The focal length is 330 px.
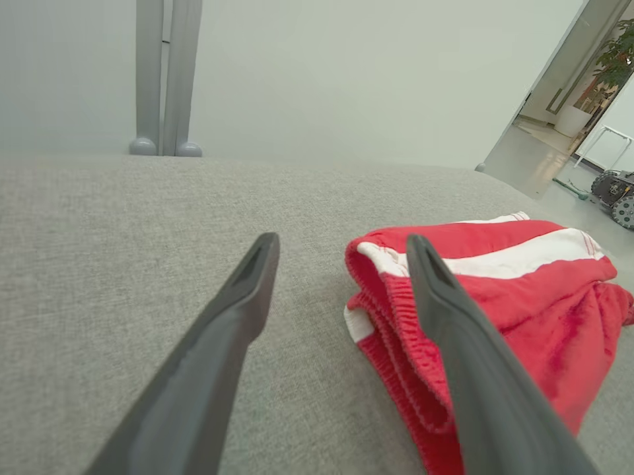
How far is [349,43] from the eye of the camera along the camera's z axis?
56.9cm

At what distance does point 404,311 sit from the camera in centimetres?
13.7

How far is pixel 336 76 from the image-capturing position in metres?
0.600

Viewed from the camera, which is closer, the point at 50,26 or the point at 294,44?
the point at 50,26

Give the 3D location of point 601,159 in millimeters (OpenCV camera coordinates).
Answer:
(2702, -735, 2830)

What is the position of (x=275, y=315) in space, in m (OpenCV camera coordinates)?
(-0.021, 0.040, 0.167)

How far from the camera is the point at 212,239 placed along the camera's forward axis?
19.9cm

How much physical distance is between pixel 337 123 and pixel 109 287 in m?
0.601

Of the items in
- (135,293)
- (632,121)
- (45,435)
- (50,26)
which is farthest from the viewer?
(632,121)

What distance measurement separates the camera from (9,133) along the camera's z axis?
43.8 cm

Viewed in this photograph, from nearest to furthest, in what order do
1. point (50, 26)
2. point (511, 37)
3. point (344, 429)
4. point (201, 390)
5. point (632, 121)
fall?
point (201, 390) < point (344, 429) < point (50, 26) < point (511, 37) < point (632, 121)

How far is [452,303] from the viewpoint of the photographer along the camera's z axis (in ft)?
0.250

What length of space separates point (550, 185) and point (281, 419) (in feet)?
8.831

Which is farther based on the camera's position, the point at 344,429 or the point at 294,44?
the point at 294,44

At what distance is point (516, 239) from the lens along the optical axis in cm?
27.1

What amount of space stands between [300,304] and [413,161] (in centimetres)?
78.7

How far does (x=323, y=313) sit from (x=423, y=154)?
0.800m

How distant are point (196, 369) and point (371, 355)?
115 millimetres

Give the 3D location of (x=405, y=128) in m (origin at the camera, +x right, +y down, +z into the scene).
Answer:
(0.219, -0.271, 0.777)

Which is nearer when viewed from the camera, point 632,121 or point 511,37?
point 511,37

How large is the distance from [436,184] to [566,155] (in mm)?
3755

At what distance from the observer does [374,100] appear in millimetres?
679

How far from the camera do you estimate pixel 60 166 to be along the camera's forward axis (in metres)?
0.224
